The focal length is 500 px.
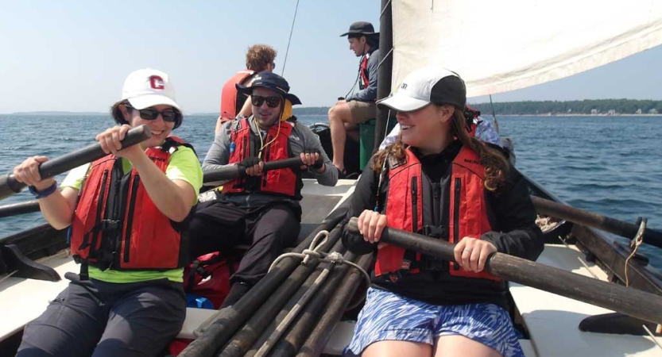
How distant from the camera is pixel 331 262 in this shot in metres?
2.46

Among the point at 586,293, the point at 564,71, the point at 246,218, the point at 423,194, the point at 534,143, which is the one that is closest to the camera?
the point at 586,293

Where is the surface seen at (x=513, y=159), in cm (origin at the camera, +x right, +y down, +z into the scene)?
(114, -12, 311)

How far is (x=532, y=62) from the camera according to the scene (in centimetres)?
278

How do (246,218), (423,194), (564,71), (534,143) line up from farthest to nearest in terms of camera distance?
(534,143), (246,218), (564,71), (423,194)

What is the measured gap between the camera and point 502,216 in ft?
6.72

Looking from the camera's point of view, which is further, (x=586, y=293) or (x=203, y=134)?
(x=203, y=134)

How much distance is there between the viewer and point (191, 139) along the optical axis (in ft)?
74.5

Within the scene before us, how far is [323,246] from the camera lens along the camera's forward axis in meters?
2.68

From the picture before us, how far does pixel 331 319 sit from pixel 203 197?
1.96m

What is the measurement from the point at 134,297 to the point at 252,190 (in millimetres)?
1384

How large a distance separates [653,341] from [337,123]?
4068mm

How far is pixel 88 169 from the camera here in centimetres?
228

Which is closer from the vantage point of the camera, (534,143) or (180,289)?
(180,289)

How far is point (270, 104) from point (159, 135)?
1.28m

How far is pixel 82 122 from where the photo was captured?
5625cm

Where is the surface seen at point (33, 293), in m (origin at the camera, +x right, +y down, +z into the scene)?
(-1.58, 0.61, 2.65)

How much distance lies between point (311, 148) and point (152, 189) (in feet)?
5.95

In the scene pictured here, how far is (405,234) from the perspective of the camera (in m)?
1.86

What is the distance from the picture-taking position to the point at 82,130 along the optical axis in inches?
1304

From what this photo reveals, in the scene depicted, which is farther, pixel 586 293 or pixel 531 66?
pixel 531 66

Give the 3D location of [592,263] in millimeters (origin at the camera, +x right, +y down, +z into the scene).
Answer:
(1655, 541, 3158)

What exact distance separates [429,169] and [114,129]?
1246mm
